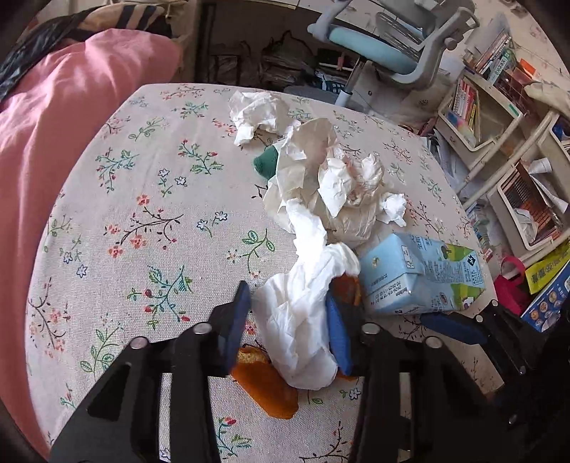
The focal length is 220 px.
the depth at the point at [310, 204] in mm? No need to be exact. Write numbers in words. One hundred forty-eight millimetres.
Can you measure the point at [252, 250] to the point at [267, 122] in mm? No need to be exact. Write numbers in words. One hundred twenty-seven millimetres.
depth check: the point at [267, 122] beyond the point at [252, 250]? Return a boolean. True
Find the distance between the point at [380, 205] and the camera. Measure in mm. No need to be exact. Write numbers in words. One hundred seventy-six millimetres.
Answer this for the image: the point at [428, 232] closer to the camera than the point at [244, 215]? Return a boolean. False
